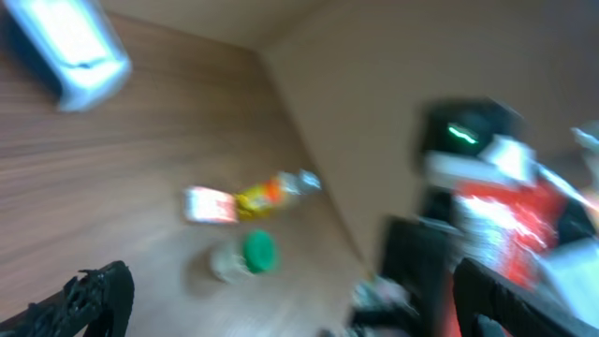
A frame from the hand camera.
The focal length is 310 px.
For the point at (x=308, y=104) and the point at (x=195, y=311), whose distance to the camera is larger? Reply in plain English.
From the camera's viewpoint, the farther of the point at (x=308, y=104) and the point at (x=195, y=311) is the point at (x=308, y=104).

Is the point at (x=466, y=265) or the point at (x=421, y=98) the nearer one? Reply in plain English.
In this photo, of the point at (x=466, y=265) and the point at (x=421, y=98), the one closer to the camera is the point at (x=466, y=265).

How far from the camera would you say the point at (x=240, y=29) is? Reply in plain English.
The camera sees the point at (x=240, y=29) at a depth of 77.9cm.

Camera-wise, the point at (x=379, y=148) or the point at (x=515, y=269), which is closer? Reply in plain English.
Measured from the camera, the closer of the point at (x=379, y=148) and the point at (x=515, y=269) is the point at (x=515, y=269).

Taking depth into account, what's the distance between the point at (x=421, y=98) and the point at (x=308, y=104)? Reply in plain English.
The point at (x=421, y=98) and the point at (x=308, y=104) are 34.2cm apart.

